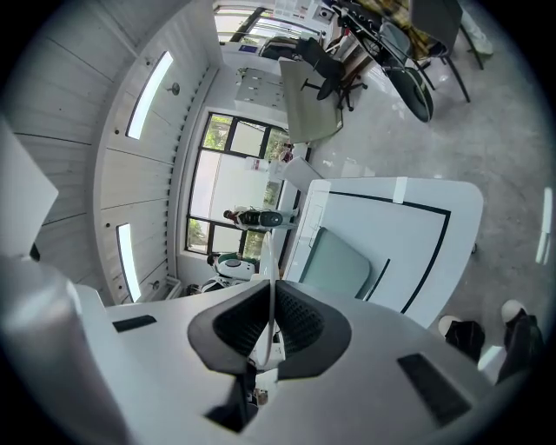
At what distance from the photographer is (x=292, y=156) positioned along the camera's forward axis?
9.215ft

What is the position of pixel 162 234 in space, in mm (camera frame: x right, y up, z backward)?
(-2607, -343, -2455)

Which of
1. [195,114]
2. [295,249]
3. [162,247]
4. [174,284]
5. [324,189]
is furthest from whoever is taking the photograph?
[174,284]

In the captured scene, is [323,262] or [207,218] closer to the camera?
[323,262]

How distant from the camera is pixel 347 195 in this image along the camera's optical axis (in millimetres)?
355

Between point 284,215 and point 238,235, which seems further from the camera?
point 238,235

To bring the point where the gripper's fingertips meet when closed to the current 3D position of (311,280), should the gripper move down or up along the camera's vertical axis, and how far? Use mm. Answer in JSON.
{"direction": "down", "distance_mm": 169}

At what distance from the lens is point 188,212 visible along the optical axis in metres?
2.99

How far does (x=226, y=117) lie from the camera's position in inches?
103.81

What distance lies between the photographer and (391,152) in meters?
0.91

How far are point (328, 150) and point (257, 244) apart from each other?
8.853ft

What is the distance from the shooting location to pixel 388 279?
19.0 centimetres

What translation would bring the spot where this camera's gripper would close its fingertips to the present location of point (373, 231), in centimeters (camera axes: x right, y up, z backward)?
(22.2, 2.6, -14.3)

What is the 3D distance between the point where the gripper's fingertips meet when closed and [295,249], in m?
0.57

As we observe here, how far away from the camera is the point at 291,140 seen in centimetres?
221.3

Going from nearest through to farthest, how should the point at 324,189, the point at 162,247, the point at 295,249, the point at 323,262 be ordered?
the point at 323,262, the point at 324,189, the point at 295,249, the point at 162,247

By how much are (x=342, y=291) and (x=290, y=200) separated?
9.070 feet

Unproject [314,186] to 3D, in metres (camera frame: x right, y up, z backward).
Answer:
(0.177, 0.153, -0.588)

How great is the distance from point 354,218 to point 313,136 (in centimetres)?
232.7

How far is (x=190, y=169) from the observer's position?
2.64 meters

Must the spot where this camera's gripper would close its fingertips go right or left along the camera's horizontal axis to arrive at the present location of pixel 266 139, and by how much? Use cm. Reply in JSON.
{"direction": "left", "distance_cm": 23.1}

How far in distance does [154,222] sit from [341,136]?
12.316 feet

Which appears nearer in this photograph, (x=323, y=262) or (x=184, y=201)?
(x=323, y=262)

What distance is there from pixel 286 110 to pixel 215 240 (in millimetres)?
3382

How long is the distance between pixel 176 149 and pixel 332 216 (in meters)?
3.35

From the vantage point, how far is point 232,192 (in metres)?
3.09

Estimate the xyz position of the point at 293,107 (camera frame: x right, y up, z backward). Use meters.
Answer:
(0.320, 2.079, -2.002)
